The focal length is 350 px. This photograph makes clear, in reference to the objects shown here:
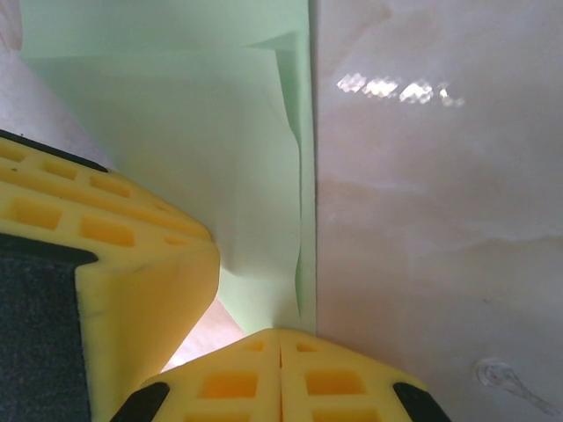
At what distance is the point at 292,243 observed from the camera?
0.079 m

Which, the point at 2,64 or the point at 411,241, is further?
the point at 2,64

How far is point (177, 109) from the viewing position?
85mm

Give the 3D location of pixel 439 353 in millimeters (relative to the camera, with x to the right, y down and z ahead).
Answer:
(32, 28, 69)

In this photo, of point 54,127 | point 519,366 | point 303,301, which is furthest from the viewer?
point 54,127

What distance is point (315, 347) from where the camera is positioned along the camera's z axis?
0.078 metres

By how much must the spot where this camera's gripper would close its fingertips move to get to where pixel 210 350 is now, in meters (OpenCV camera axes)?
(-0.023, 0.008, 0.017)

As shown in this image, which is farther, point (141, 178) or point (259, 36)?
point (141, 178)

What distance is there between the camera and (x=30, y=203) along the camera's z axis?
0.065 metres

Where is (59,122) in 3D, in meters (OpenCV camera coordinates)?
(-0.074, -0.031, 0.114)

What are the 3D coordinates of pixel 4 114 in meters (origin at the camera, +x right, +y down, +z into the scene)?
(-0.107, -0.039, 0.132)

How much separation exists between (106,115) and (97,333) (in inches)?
2.69

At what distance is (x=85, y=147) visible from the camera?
11.0cm

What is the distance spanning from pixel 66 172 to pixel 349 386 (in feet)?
0.274

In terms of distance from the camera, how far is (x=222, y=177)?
84 mm

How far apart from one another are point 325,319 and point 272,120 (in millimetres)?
47

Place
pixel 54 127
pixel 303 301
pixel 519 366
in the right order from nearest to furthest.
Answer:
pixel 519 366 < pixel 303 301 < pixel 54 127

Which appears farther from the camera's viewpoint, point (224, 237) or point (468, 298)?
point (224, 237)

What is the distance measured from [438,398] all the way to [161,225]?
2.93 inches

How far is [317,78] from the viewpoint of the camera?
6.4cm

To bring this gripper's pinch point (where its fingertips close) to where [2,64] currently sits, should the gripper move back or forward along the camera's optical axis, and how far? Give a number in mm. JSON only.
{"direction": "forward", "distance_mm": 28}

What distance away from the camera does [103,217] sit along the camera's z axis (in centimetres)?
7.3

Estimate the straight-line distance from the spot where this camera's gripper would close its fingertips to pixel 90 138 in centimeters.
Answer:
8.6

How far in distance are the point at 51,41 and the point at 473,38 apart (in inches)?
4.43

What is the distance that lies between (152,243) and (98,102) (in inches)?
2.12

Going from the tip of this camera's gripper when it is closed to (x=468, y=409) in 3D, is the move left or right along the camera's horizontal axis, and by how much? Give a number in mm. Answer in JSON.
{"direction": "right", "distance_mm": 37}

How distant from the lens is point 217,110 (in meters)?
0.079
